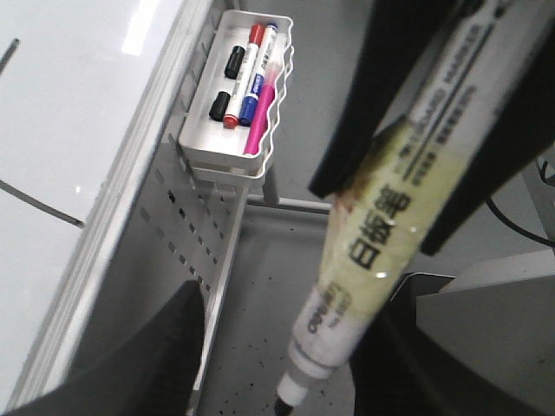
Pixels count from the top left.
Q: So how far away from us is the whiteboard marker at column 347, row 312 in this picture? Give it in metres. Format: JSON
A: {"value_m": 0.116}
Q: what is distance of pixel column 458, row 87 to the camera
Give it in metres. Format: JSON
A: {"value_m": 0.098}
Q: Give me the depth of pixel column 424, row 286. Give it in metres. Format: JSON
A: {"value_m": 0.951}
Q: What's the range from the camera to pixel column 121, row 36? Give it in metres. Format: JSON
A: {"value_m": 0.271}
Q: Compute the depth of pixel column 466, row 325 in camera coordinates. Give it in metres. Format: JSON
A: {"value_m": 0.657}
